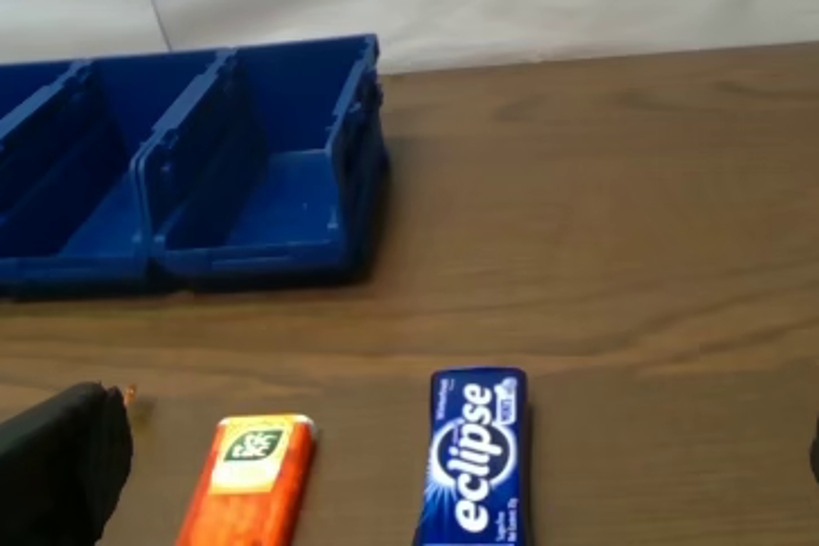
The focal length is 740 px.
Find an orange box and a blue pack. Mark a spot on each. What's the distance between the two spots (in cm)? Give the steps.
Orange box: at (240, 522), depth: about 26.0 cm
Blue pack: at (474, 495), depth: about 25.2 cm
Difference across the image: about 8.4 cm
Depth difference = 26.0 - 25.2 = 0.8 cm
Distance = sqrt(difference across the image^2 + depth difference^2) = sqrt(8.4^2 + 0.8^2) = 8.4 cm
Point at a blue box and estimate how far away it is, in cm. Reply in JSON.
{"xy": [159, 168], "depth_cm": 37.7}
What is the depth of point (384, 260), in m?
0.409
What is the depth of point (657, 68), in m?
0.594
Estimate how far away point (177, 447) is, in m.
0.309
